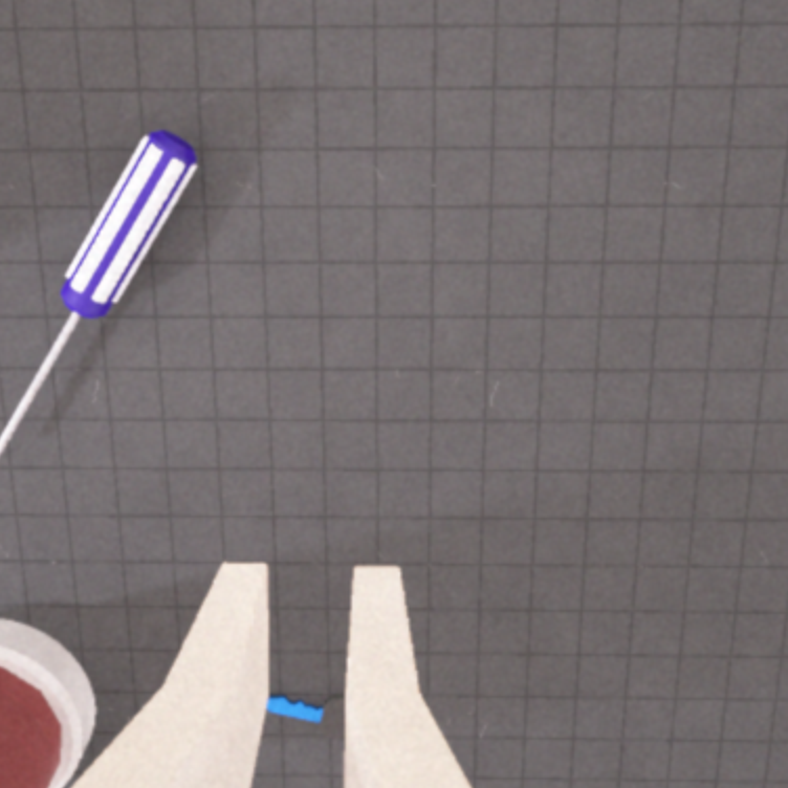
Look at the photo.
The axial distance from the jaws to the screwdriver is 20.2 cm.
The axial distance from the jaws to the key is 22.4 cm.
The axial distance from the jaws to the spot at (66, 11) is 21.9 cm.
